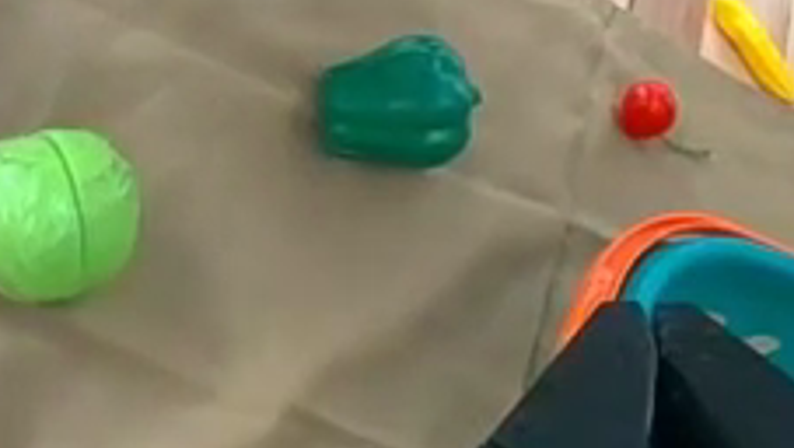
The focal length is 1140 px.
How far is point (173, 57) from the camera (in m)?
0.39
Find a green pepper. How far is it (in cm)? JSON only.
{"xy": [397, 99], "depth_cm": 39.3}
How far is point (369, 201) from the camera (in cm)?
41.1
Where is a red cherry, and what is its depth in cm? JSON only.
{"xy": [645, 103], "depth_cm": 48.7}
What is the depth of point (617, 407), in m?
0.08
